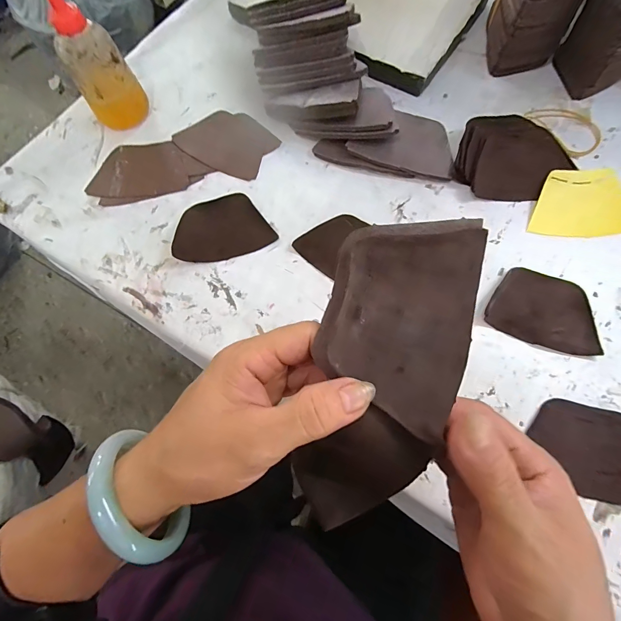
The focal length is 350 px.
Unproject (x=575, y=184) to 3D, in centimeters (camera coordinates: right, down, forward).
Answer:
(27.8, -13.2, 36.5)

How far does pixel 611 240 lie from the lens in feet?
1.163

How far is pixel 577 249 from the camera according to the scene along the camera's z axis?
1.155 ft

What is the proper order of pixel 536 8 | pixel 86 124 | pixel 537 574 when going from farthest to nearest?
1. pixel 86 124
2. pixel 536 8
3. pixel 537 574

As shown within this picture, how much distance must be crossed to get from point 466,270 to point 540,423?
0.662ft

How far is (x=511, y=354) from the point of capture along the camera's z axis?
0.322m

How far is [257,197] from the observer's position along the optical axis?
39.1 cm

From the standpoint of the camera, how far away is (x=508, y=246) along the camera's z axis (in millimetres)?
359

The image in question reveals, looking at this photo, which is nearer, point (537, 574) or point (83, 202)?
point (537, 574)

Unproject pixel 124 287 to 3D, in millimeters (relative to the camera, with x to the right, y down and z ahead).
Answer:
(-194, -24, 363)

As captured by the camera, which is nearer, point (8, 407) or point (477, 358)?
point (477, 358)

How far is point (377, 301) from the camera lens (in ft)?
0.577

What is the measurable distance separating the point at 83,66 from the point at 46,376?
1.011 meters

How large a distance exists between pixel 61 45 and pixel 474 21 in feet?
1.627

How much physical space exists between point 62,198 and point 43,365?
96.5 centimetres

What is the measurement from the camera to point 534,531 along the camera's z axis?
13.7 cm

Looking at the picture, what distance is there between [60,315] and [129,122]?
950 mm

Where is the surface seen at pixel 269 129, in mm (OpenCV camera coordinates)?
(-50, -220, 422)

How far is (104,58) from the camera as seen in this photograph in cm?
36.6

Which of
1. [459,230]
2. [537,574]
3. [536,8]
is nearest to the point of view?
[537,574]

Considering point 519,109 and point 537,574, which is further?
point 519,109

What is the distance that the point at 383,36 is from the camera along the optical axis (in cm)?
43.6

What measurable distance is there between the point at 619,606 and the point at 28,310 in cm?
146.1
